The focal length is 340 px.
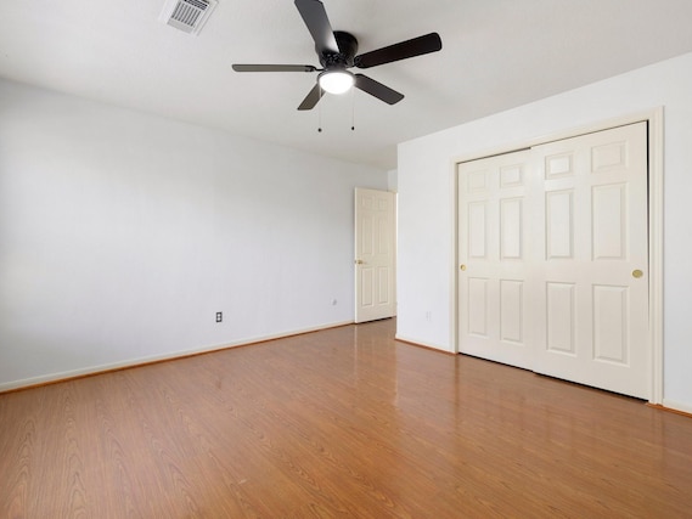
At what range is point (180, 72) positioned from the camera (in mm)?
2562

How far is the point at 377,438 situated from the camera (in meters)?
2.10

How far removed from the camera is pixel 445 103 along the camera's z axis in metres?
3.15

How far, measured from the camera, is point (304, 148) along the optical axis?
4566 mm

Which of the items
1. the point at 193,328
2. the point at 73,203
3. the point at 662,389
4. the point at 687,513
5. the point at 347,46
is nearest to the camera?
the point at 687,513

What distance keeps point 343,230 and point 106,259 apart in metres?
3.05

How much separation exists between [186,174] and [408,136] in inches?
101

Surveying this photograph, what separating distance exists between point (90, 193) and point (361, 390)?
9.90 feet

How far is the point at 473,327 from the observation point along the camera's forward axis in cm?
368

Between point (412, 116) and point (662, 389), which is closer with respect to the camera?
point (662, 389)

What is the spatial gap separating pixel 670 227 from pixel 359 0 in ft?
8.65

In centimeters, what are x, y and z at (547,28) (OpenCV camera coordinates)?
(124, -142, 211)

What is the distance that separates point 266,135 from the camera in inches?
157

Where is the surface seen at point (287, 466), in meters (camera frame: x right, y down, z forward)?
(-0.32, 1.12, 1.82)

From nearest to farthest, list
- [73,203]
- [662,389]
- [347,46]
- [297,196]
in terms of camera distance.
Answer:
[347,46], [662,389], [73,203], [297,196]

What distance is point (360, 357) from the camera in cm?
364

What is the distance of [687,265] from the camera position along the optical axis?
7.97 ft

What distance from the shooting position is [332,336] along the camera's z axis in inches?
179

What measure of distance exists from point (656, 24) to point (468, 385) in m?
2.76

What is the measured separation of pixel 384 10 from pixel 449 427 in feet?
8.45

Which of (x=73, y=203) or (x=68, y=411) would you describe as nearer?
(x=68, y=411)

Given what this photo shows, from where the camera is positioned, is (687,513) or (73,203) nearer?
(687,513)

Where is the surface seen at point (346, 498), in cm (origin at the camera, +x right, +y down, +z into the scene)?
(0, 113, 159)
